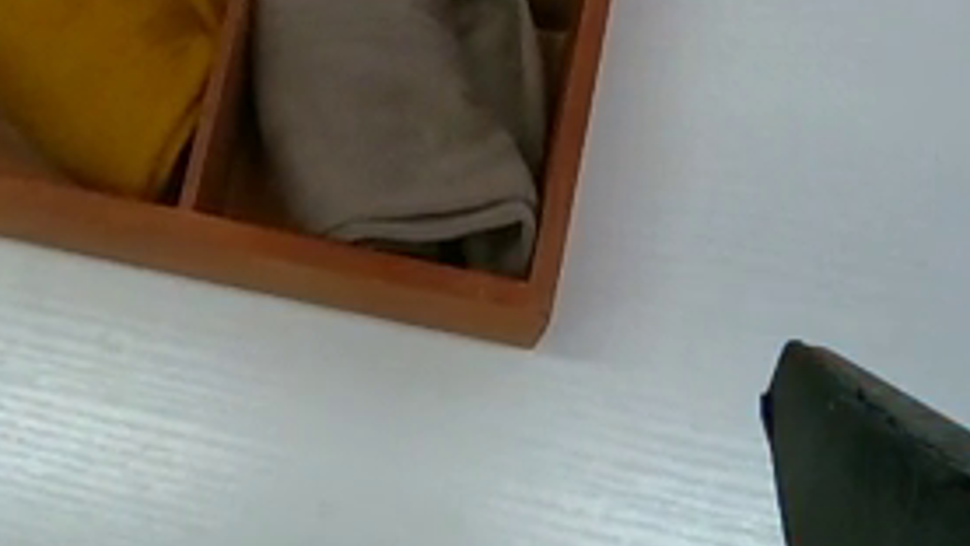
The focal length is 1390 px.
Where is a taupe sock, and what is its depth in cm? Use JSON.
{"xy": [400, 89], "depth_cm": 32.7}
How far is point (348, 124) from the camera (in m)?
0.323
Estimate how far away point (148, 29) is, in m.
0.336
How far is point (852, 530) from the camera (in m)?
0.122
